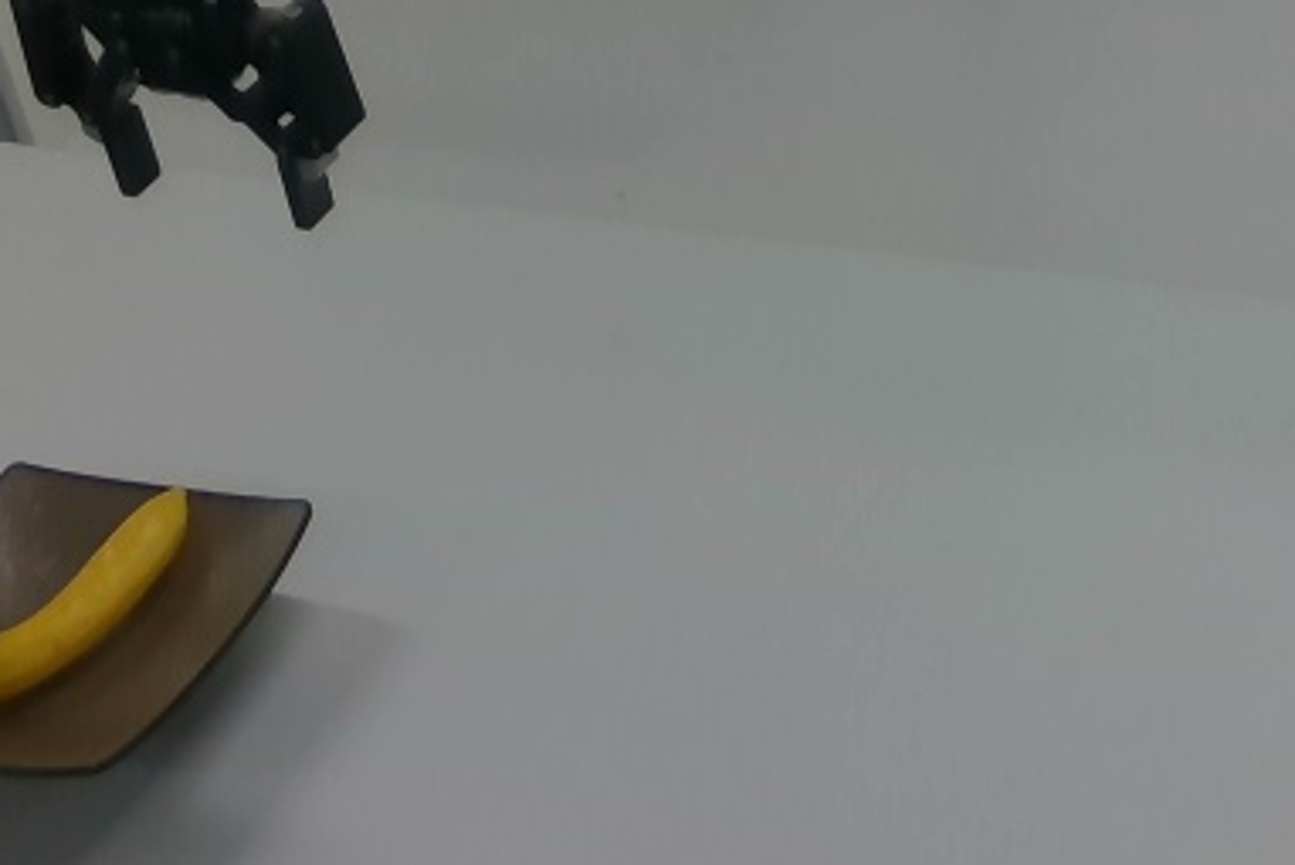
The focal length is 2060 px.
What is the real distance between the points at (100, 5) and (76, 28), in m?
0.09
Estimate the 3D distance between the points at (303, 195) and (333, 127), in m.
0.04
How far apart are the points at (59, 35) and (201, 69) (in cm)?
8.4
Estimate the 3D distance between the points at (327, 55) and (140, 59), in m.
0.08
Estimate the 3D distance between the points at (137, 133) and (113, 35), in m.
0.08
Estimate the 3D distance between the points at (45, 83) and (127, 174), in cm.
5.2
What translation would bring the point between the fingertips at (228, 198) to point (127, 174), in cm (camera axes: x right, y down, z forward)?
-4.5, -1.1, 0.2
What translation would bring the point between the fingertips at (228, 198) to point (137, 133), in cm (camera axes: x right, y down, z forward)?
-4.1, -2.9, 0.4
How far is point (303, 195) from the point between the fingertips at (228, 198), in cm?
5.2
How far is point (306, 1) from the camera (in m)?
0.82
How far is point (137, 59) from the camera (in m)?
0.85
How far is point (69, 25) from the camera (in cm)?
86.7
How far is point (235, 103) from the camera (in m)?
0.84
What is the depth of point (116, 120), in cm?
89.4
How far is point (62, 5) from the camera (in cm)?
86.1
